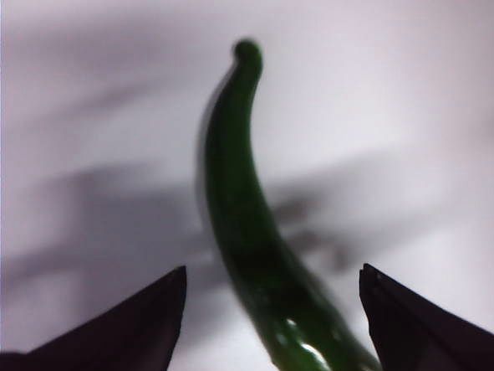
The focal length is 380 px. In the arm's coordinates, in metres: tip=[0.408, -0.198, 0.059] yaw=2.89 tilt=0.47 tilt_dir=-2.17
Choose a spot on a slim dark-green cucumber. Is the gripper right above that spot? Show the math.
Slim dark-green cucumber: pixel (260, 243)
Spot straight below the gripper: (268, 274)
Error right in the image ≈ -0.003 m
Error up in the image ≈ 0.012 m
Image right, in the arm's axes = (cos(yaw), sin(yaw)) = (cos(2.89), sin(2.89)) = (-0.969, 0.249)
Image up, in the arm's axes = (-sin(yaw), cos(yaw)) = (-0.249, -0.969)
Move = error right × image right + error up × image up = -0.003 × (-0.969, 0.249) + 0.012 × (-0.249, -0.969) = (0.000, -0.012) m
Target = tip + move = (0.408, -0.198) + (0.000, -0.012) = (0.408, -0.210) m
Distance to move = √(0.000² + (-0.012)²) = 0.012 m
Lined up (within 0.02 m)? 0.012 < 0.02, so yes
